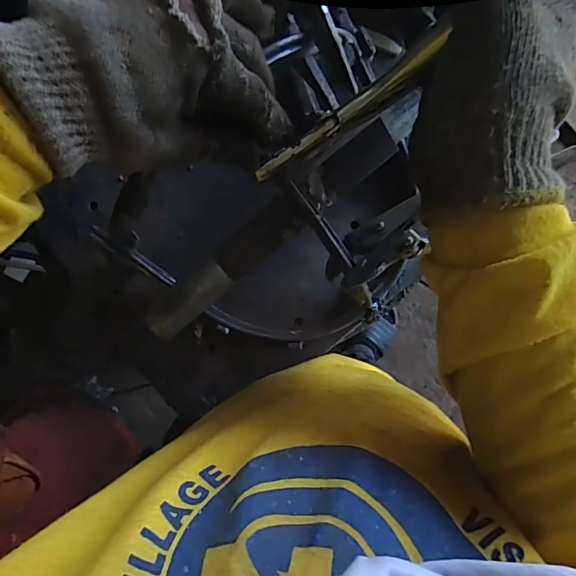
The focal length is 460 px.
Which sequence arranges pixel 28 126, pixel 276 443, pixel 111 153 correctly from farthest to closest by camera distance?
1. pixel 276 443
2. pixel 111 153
3. pixel 28 126

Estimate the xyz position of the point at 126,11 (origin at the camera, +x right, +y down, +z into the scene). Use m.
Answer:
(-0.072, -0.123, 0.205)

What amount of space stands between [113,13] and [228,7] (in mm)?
69

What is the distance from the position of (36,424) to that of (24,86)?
0.813 meters

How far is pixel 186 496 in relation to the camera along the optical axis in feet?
0.713

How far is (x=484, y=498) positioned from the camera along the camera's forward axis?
239 mm

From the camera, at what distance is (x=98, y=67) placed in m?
0.194

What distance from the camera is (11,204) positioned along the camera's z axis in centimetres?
20.1

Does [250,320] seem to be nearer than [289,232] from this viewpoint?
No

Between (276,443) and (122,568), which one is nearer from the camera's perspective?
(122,568)

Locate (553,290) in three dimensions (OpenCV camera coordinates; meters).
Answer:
(0.115, 0.001, 0.200)

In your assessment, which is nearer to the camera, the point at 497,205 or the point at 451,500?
the point at 497,205

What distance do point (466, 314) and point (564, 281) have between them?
4.3 cm

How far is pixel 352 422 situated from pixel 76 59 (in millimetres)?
228

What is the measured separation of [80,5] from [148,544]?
232 millimetres

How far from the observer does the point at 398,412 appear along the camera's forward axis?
289mm

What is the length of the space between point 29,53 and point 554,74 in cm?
21.7

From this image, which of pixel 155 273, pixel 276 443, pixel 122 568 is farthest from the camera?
pixel 155 273

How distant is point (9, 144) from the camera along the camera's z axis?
192 millimetres

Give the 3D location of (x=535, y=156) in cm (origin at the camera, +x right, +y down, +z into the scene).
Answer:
(10.9, -5.8, 20.4)

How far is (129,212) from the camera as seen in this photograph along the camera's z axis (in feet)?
1.045

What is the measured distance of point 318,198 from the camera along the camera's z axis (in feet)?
1.009

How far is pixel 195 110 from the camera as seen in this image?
22.5cm
